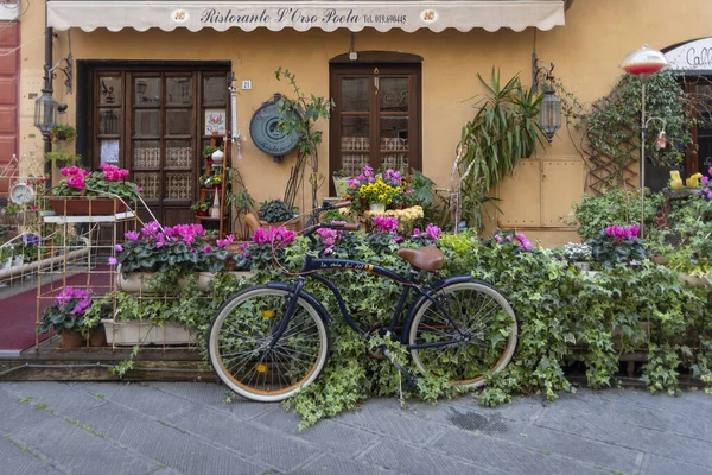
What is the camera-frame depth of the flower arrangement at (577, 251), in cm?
414.8
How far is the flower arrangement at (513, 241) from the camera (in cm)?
368.9
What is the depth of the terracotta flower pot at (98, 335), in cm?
378.5
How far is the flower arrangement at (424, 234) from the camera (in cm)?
386.5
